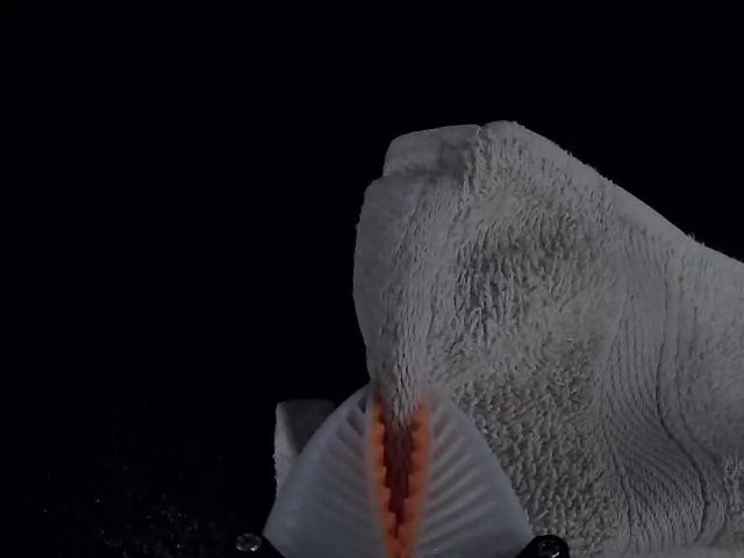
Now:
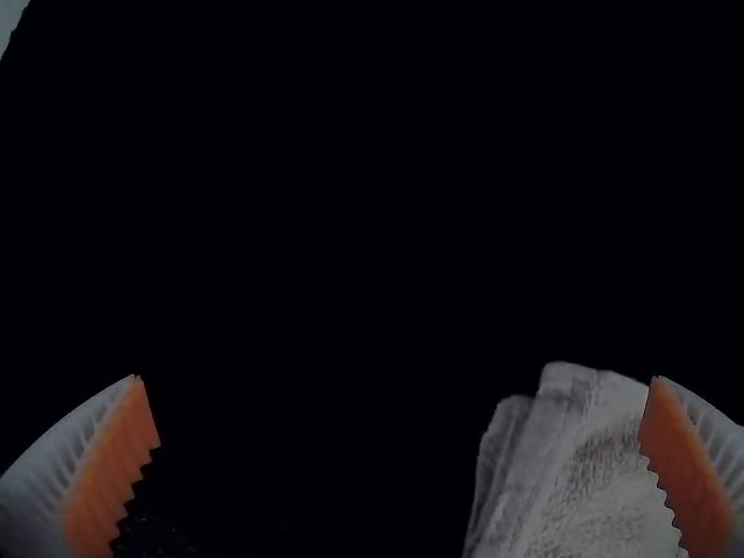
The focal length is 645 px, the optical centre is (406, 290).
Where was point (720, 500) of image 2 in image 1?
on the gripper
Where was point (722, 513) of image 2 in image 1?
on the gripper
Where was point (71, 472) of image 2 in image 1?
on the gripper
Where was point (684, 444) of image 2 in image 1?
on the gripper
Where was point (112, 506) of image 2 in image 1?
on the gripper
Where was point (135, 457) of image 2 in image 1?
on the gripper
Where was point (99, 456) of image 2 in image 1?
on the gripper
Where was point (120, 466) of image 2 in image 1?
on the gripper
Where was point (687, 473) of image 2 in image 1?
on the gripper
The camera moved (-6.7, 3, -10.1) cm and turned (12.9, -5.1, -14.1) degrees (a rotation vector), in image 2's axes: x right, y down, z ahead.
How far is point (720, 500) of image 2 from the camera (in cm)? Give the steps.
Same point in image 1: it moves with the camera, so can't triangulate
Depth by eye ≈ 8.8 cm
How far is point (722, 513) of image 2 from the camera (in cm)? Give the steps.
Same point in image 1: it moves with the camera, so can't triangulate
Depth by eye ≈ 8.7 cm
